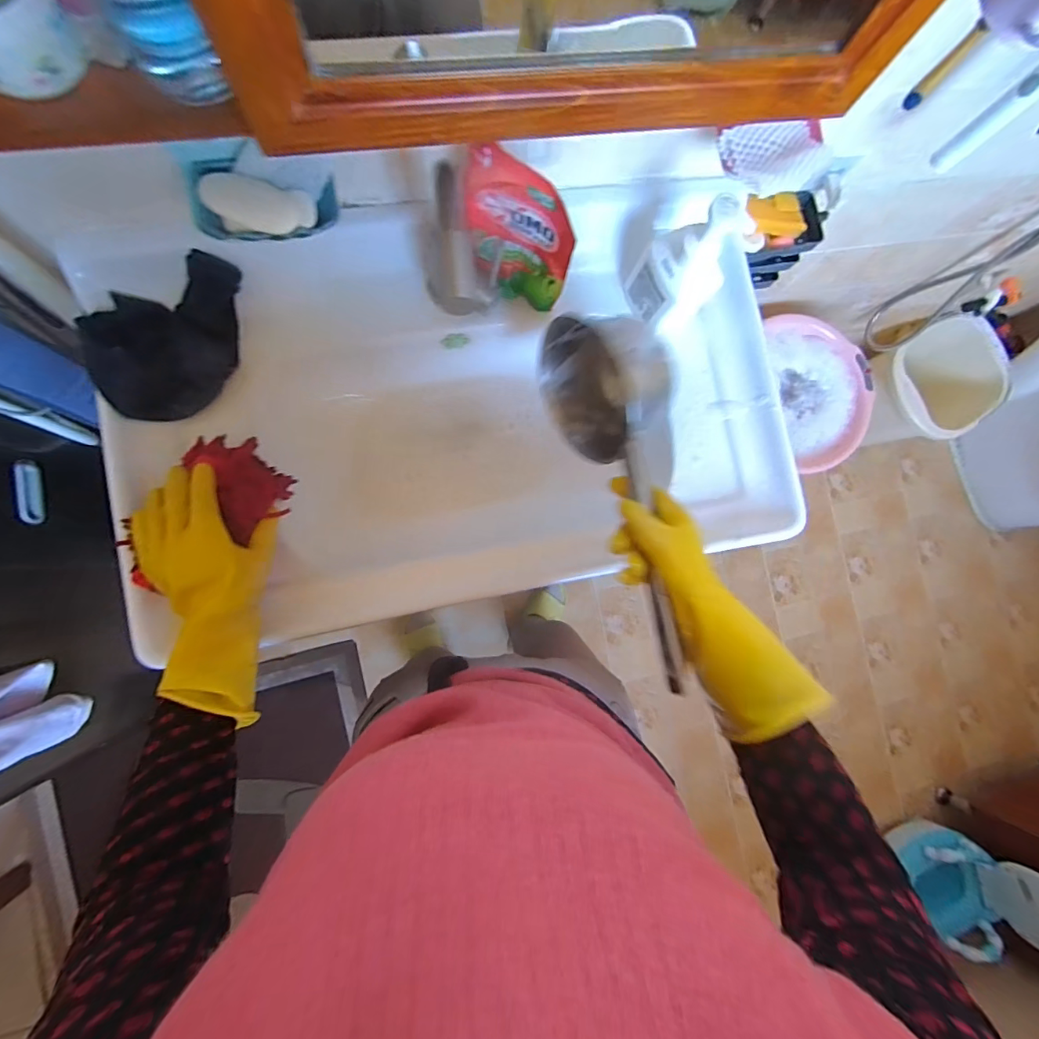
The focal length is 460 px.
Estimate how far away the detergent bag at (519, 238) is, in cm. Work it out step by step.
Edges: (497, 144), (543, 312)
Real span ~ 19.1 cm
Span in pixels = sqrt((543 - 497)**2 + (312 - 144)**2) = 174 px
Depth = focal length * real span / span in pixels = 460 * 19.1 / 174 = 50.5 cm
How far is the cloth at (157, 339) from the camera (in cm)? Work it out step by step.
Edges: (192, 248), (191, 417)
Real span ~ 19.1 cm
Span in pixels = sqrt((192 - 191)**2 + (417 - 248)**2) = 169 px
Depth = focal length * real span / span in pixels = 460 * 19.1 / 169 = 52.0 cm
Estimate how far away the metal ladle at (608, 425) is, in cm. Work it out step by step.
Edges: (655, 333), (669, 688)
Real span ~ 38.6 cm
Span in pixels = sqrt((669 - 655)**2 + (688 - 333)**2) = 355 px
Depth = focal length * real span / span in pixels = 460 * 38.6 / 355 = 50.0 cm
